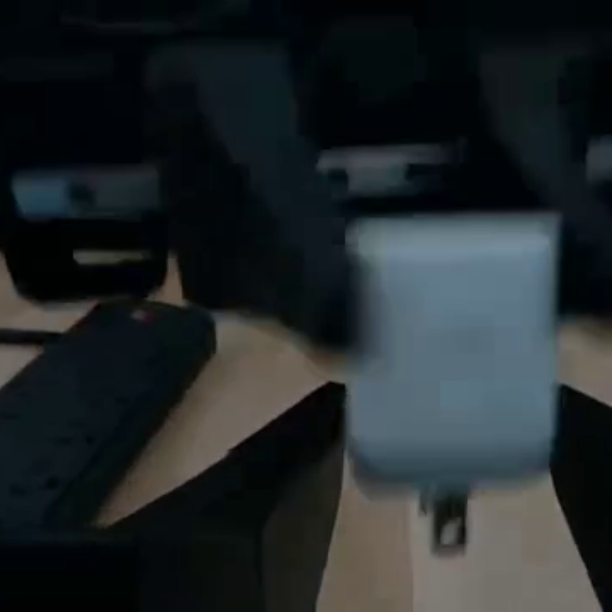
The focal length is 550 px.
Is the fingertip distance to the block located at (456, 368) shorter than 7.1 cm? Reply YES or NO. YES
